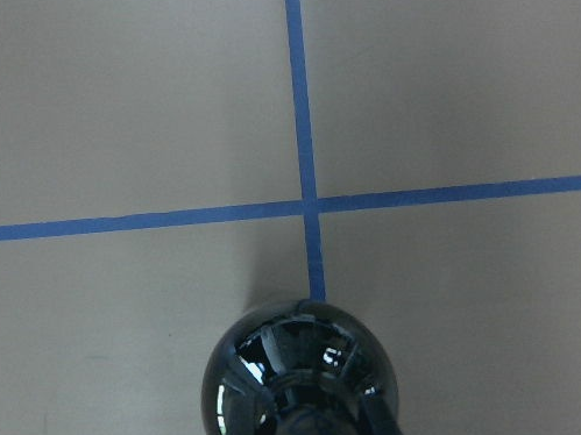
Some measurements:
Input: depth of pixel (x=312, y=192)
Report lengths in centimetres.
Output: about 35.6 cm
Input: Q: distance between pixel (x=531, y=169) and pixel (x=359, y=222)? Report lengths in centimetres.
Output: about 11.9 cm
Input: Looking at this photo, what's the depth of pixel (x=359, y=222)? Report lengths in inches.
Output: about 14.0 in
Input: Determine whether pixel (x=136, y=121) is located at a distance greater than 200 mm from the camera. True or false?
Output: true
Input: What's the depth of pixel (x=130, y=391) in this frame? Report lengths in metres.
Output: about 0.339 m
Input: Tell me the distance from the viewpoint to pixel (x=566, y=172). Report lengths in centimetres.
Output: about 36.4 cm
